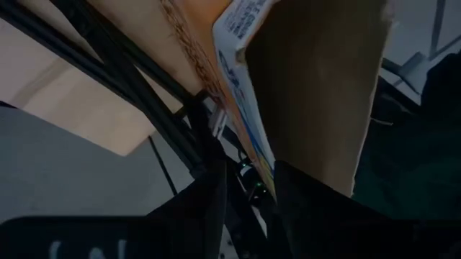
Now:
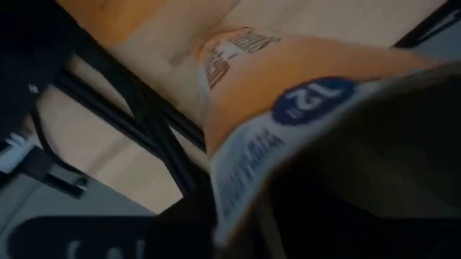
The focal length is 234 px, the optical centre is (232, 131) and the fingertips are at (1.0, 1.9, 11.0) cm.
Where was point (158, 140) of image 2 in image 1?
[116, 66]
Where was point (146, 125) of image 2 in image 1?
[90, 43]
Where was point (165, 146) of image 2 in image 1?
[126, 73]
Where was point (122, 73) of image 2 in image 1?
out of view
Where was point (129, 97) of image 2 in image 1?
[68, 9]
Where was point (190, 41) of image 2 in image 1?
out of view
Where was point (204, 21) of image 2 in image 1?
out of view
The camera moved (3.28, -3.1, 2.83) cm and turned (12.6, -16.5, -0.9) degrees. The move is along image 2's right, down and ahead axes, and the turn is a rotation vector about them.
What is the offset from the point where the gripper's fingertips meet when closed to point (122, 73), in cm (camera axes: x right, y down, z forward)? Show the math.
Same point in image 1: out of view, so can't triangulate
Estimated depth ~ 30.4 cm
Right of the camera = (x - centre x) * depth / focal length = (122 - 232) * 30.4 / 234 = -14.3 cm
Down from the camera = (y - centre y) * depth / focal length = (73 - 131) * 30.4 / 234 = -7.5 cm
From the fingertips = (right, down, depth) - fingertips = (-14.3, -7.5, 30.4) - (1.0, 1.9, 11.0) = (-15.3, -9.4, 19.4) cm
Would the fingertips close on that exact spot? no
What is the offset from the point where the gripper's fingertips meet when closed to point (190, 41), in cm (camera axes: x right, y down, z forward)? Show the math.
Same point in image 1: out of view, so can't triangulate
Estimated depth ~ 31.5 cm
Right of the camera ~ -5.6 cm
Down from the camera ~ -12.3 cm
From the fingertips = (right, down, depth) - fingertips = (-5.6, -12.3, 31.5) - (1.0, 1.9, 11.0) = (-6.6, -14.2, 20.5) cm
Would the fingertips close on that exact spot? no
